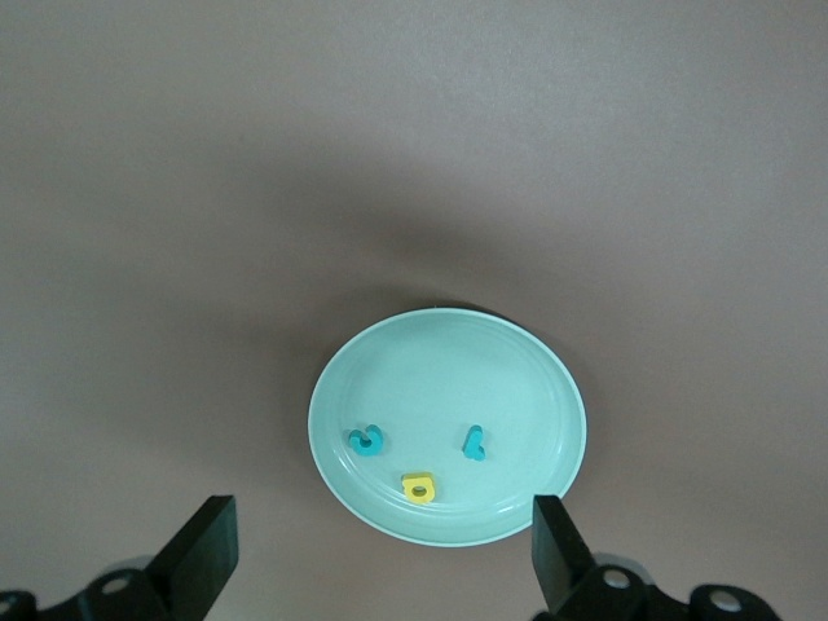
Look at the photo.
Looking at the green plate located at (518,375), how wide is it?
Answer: 197 mm
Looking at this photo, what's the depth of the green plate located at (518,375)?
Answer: 361 mm
